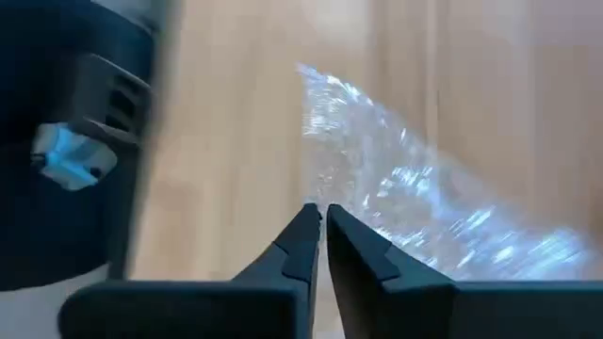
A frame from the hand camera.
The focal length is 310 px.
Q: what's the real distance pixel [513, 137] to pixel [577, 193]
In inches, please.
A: 1.7 in
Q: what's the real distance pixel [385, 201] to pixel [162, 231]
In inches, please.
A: 5.6 in
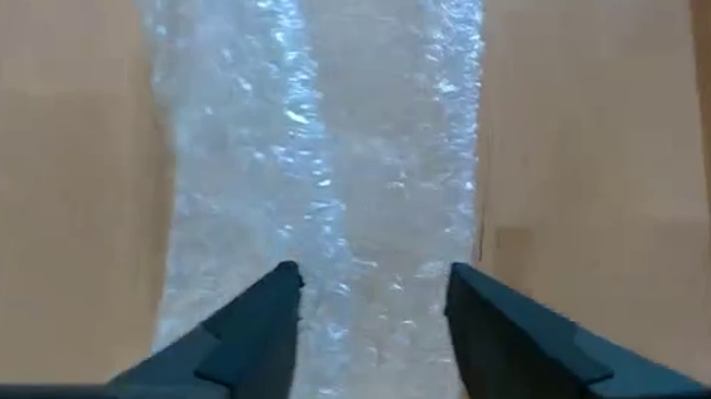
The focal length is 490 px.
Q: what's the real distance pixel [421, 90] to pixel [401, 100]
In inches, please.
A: 0.3 in
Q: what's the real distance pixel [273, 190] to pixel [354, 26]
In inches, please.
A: 2.5 in
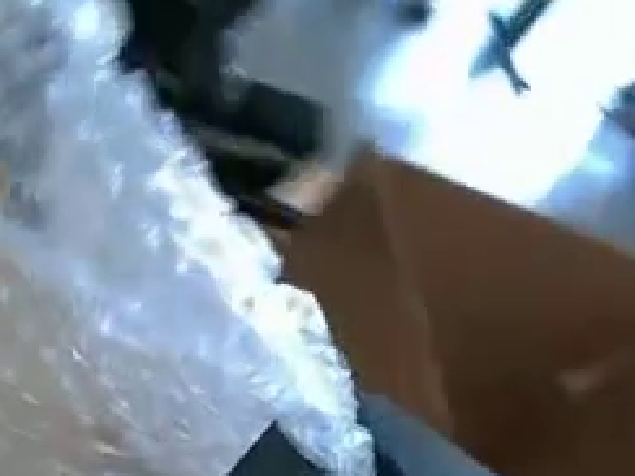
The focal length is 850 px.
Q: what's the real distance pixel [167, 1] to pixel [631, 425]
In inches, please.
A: 11.2 in
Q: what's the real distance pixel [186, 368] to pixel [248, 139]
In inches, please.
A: 8.9 in
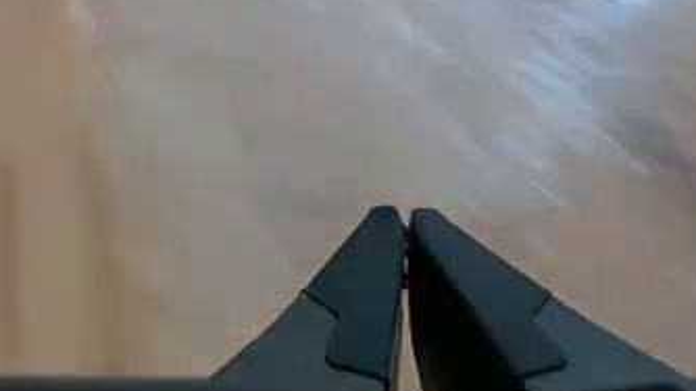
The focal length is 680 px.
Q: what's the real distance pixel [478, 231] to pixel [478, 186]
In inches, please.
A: 0.4 in
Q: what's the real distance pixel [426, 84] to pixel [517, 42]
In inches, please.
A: 1.0 in
